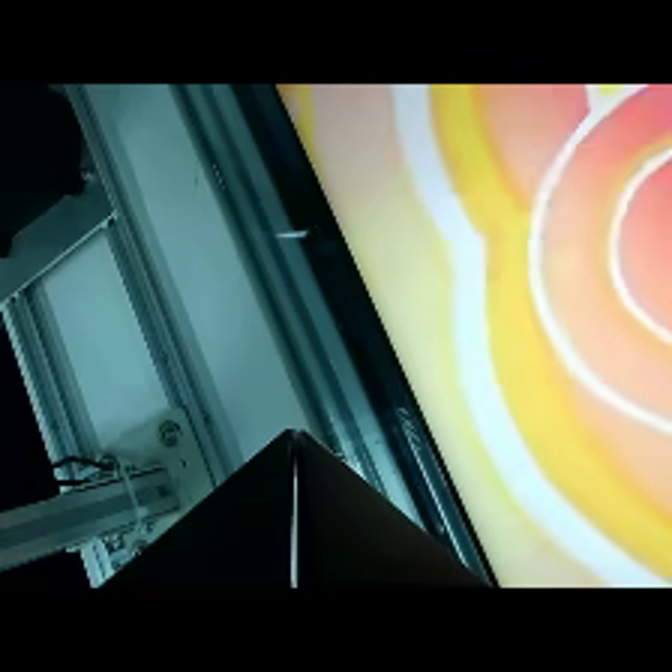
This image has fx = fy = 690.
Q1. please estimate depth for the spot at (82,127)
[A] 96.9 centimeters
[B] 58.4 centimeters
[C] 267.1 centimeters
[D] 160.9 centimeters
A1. B

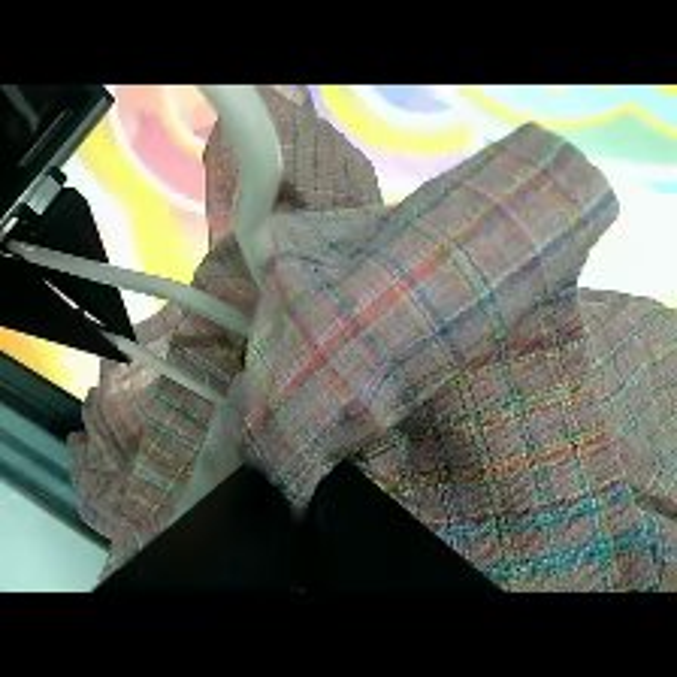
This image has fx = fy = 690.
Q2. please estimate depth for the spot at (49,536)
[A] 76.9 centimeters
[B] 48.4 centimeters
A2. B

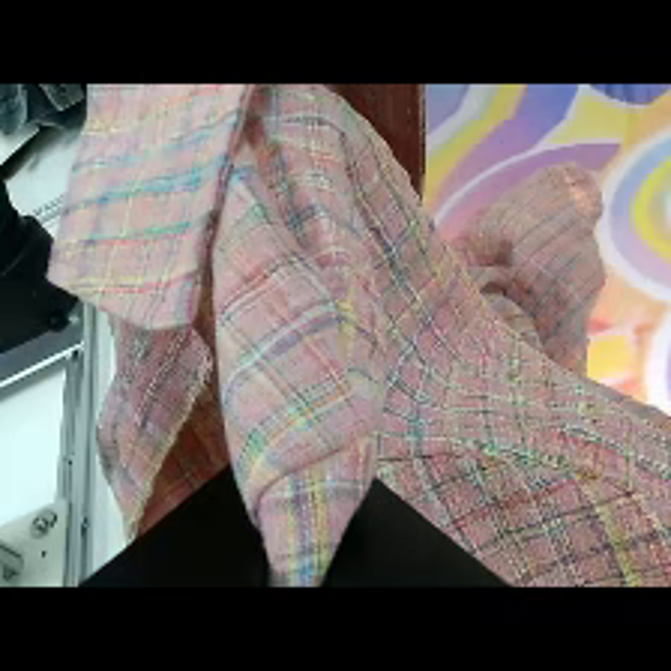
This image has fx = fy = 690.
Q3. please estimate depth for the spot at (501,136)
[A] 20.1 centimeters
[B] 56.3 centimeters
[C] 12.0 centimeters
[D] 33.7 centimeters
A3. B

